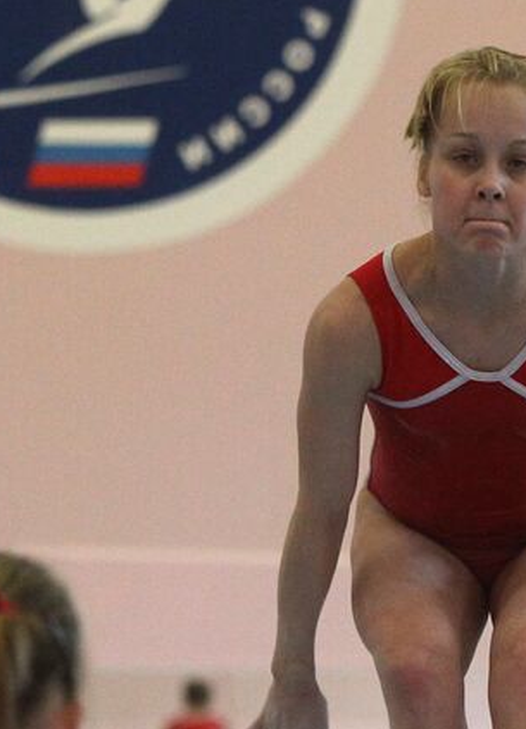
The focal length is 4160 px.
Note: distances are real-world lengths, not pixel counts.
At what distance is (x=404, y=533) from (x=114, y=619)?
6397 mm

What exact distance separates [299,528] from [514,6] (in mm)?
6368

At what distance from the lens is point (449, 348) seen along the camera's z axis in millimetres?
5739

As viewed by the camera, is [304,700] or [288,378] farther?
[288,378]

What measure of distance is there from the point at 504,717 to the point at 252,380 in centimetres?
691

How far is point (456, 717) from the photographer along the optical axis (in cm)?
567

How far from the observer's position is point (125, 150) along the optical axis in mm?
12502

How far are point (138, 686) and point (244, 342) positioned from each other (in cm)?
109

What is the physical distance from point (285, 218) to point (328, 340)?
655 cm

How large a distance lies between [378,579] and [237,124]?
21.8 ft

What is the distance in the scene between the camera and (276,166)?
12.4 metres

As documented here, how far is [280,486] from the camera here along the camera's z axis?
12.4 m

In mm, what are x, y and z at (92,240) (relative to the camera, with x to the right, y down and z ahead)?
(-511, -372, 12442)

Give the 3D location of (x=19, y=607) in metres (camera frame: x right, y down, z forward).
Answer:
(-0.23, 0.23, 3.85)

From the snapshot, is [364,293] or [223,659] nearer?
[364,293]

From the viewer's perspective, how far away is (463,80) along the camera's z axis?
552 cm

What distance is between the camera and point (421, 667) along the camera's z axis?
18.6 feet

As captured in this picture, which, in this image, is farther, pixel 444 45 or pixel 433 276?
pixel 444 45

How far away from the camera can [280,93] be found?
12.4 metres

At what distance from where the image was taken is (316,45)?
1237 cm

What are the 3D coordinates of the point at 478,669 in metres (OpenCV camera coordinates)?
(0.61, 0.86, 11.74)
